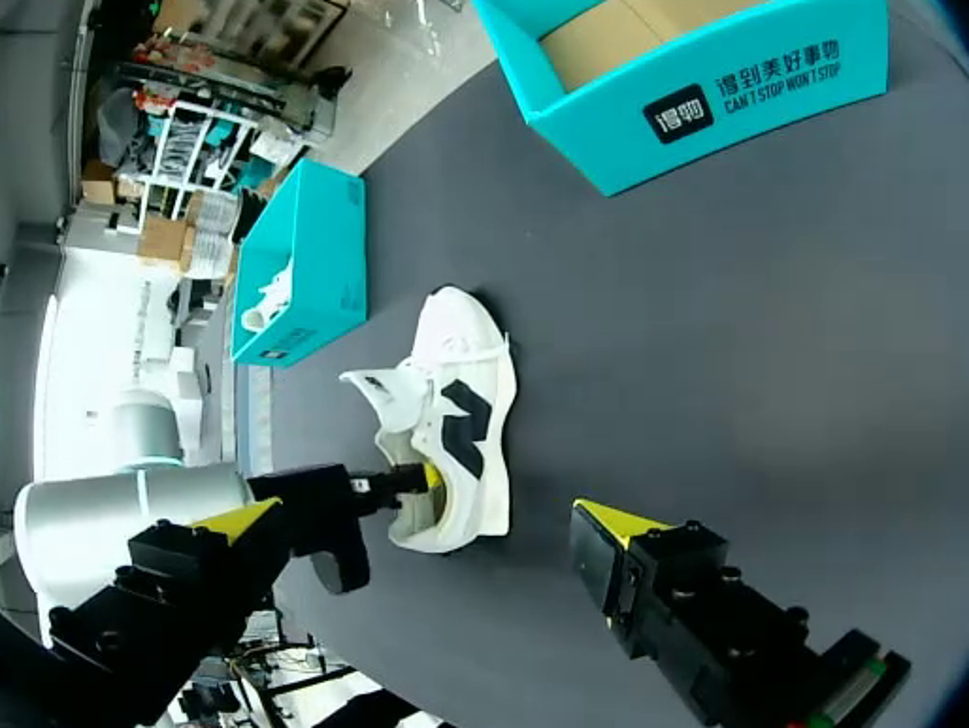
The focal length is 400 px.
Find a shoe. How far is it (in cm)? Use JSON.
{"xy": [443, 402], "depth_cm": 39.5}
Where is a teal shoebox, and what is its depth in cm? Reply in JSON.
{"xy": [690, 76], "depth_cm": 18.1}
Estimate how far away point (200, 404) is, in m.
1.836
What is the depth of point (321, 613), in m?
0.712
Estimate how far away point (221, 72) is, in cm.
222.7
